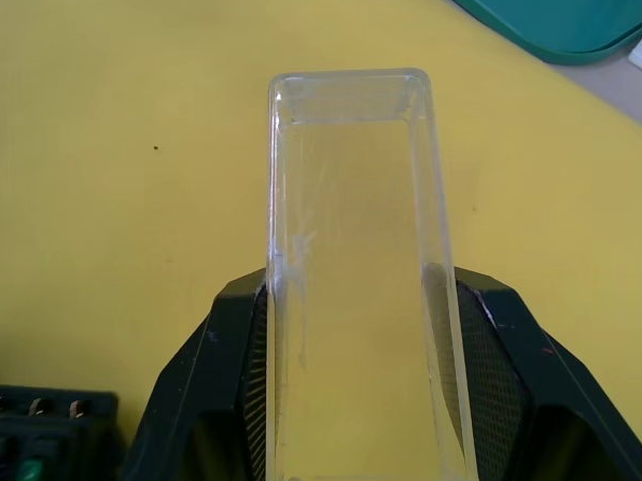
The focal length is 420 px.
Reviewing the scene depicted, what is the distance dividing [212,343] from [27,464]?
108 millimetres

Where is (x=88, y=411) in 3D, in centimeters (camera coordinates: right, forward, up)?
(-7.9, 14.0, -5.8)

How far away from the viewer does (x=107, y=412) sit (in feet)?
0.470

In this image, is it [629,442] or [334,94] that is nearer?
[629,442]

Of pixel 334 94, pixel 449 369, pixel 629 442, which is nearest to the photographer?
pixel 629 442

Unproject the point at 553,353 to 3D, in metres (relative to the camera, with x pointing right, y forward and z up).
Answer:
(0.036, 0.064, -0.017)

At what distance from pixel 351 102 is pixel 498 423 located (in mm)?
82

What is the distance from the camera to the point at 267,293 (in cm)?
8.4

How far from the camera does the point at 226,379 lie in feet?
0.201

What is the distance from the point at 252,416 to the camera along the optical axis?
0.064 metres

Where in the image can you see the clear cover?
(354, 279)

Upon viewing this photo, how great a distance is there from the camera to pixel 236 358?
6.4 centimetres

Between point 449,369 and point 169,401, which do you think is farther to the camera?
point 449,369

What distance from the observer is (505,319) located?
70 millimetres

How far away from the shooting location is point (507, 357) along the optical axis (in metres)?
0.064

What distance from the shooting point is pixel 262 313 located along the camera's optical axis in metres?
0.075

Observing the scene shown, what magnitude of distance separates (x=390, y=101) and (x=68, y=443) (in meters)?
0.142
